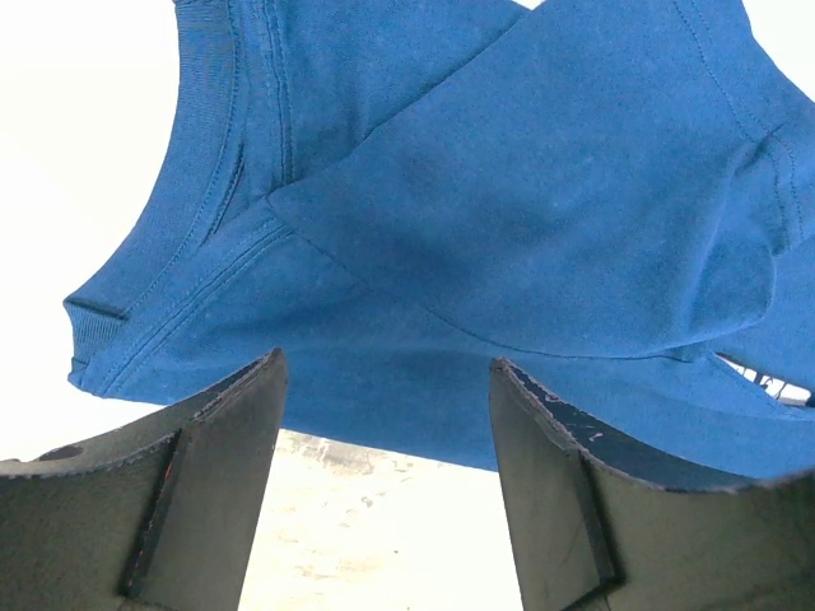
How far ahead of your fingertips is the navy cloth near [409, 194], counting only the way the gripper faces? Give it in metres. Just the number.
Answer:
0.075
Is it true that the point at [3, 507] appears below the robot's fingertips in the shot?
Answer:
yes
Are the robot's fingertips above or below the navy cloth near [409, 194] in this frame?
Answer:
below
